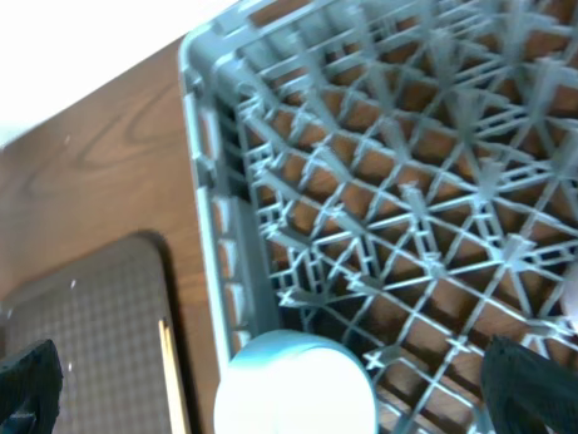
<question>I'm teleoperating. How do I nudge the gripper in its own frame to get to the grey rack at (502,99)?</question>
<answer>Looks like 7 inches right, 1 inch up and 11 inches forward.</answer>
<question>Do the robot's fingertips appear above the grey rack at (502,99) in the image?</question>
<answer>No.</answer>
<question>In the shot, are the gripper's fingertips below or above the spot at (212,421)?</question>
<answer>In the shot, the gripper's fingertips are above the spot at (212,421).</answer>
